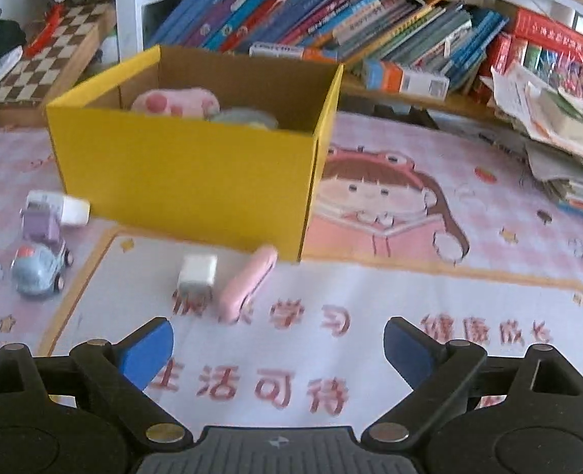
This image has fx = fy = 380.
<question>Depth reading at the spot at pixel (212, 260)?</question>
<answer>28.5 cm.</answer>
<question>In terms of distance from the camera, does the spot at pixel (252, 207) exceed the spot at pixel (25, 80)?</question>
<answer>No.</answer>
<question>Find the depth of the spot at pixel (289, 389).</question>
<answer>23.7 cm.</answer>
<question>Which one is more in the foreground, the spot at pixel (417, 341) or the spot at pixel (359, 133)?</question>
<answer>The spot at pixel (417, 341).</answer>
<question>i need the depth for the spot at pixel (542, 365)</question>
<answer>7.4 cm.</answer>
